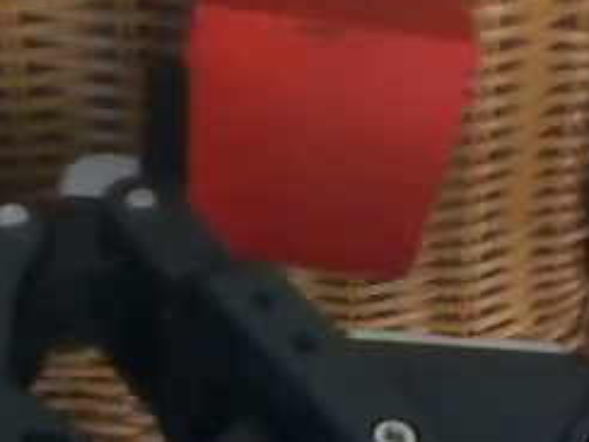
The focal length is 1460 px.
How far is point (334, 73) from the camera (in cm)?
23.9
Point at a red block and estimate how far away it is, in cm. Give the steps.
Pixel: (331, 32)
Endpoints: (192, 75), (456, 116)
Span in the image = √((456 − 192)² + (116 − 75)²) = 267 px
Actual span ≈ 4.4 cm
Depth = focal length × actual span ÷ span in the image = 1460 × 4.4 ÷ 267 = 24.1 cm
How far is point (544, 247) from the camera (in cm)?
33.9
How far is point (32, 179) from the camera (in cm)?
31.9
